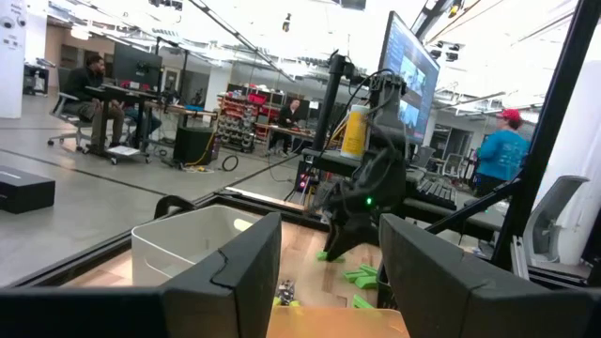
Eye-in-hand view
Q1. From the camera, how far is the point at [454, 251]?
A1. approximately 7.4 cm

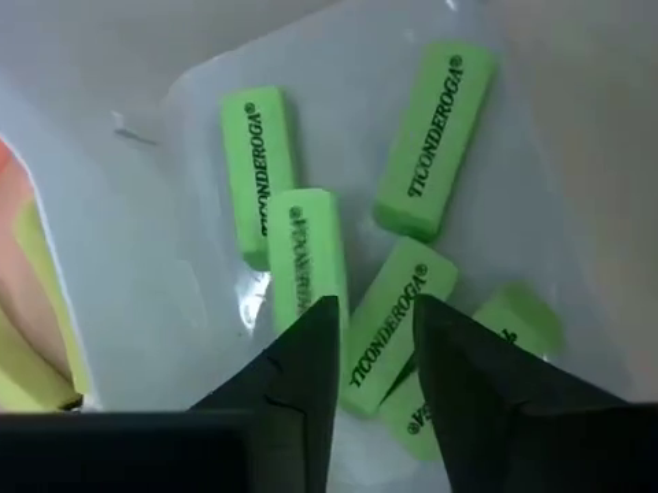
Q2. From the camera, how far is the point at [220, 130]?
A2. approximately 15.4 cm

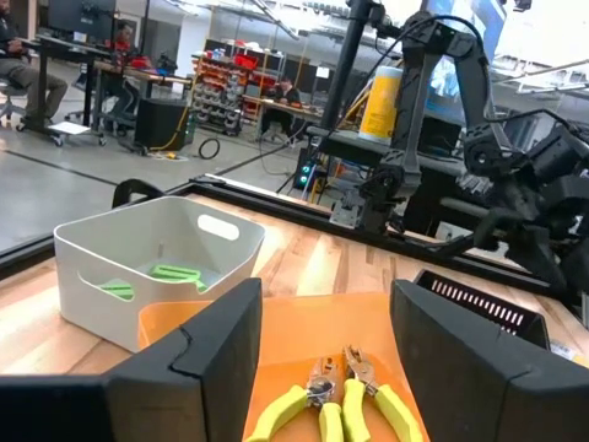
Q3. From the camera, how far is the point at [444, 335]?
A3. approximately 7.6 cm

